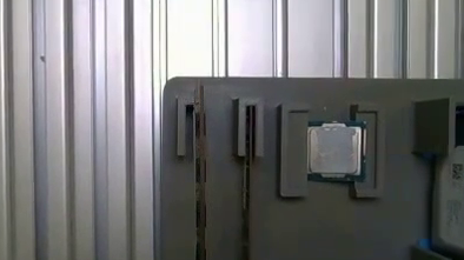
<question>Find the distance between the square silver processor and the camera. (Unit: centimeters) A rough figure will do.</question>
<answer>29</answer>
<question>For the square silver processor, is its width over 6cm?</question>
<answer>no</answer>
